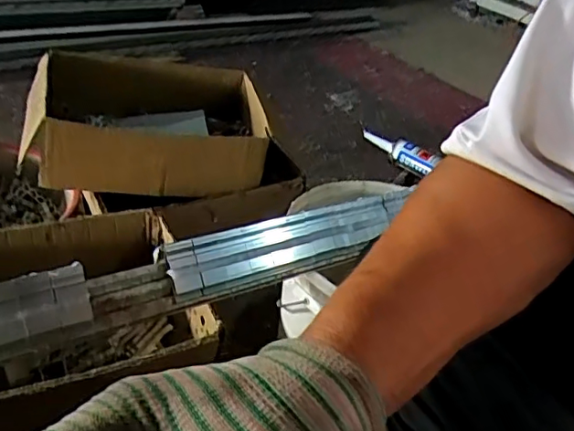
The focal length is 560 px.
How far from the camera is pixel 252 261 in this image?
1.941 ft

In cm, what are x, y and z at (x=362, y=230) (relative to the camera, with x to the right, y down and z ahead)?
(8.9, 1.8, 66.3)

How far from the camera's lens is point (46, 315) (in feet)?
1.62

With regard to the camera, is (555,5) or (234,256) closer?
(555,5)

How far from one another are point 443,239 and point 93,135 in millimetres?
706

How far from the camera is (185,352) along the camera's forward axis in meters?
0.69

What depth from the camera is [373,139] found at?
1.04m

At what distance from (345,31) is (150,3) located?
90.7 cm

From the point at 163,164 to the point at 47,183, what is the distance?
0.18m

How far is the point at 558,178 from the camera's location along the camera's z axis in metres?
0.30

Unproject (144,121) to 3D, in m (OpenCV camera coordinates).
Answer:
(-0.278, -0.183, 1.095)

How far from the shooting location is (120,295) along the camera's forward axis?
1.773ft

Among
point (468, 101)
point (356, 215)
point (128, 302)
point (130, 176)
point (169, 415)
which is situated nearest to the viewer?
point (169, 415)

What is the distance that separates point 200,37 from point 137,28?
0.26 m

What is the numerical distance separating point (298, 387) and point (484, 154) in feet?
0.62

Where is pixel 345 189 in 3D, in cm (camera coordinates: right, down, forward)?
(8.8, -3.9, 84.6)

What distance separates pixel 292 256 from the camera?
2.024ft

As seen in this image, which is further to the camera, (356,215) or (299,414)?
(356,215)

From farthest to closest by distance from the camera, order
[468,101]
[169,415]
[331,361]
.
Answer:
[468,101] → [331,361] → [169,415]

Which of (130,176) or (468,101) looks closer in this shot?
(130,176)

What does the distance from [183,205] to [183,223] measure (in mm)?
49

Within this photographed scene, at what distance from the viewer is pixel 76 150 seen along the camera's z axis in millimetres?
877

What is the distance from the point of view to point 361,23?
107.70 inches
